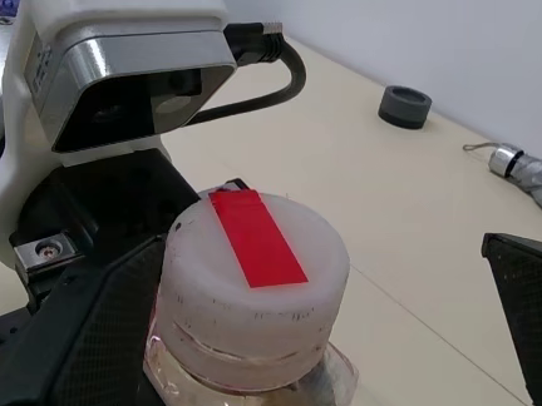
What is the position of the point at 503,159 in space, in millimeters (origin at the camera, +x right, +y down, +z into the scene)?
(266, -49, 560)

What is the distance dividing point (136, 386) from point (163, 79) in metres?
0.069

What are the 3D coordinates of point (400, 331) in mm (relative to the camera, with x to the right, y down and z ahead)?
(87, 87, 331)

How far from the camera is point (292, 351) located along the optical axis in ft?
0.348

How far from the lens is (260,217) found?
0.121 m

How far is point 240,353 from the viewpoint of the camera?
10.3 cm

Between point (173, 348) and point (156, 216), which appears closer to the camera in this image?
point (173, 348)

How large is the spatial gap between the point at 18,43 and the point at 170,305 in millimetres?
72

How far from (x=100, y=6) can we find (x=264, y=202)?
5.8 centimetres

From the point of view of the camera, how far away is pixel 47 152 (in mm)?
145

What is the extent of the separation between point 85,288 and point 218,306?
0.104ft

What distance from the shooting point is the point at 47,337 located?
64mm

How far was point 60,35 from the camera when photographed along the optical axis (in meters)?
0.103

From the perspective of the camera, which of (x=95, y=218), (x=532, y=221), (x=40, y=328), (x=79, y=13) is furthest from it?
(x=532, y=221)

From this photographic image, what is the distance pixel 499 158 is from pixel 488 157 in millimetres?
51

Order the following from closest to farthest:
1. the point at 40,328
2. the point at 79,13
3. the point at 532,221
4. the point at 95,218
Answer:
1. the point at 40,328
2. the point at 79,13
3. the point at 95,218
4. the point at 532,221

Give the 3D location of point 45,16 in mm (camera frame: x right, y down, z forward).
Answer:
(-47, -39, 102)

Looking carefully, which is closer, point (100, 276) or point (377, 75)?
point (100, 276)

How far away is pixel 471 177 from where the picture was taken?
21.93 inches

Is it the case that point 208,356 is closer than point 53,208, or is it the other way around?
point 208,356

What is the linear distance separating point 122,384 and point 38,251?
0.075 m

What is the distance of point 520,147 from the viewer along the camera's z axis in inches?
25.25

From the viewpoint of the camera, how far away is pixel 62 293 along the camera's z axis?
0.237ft
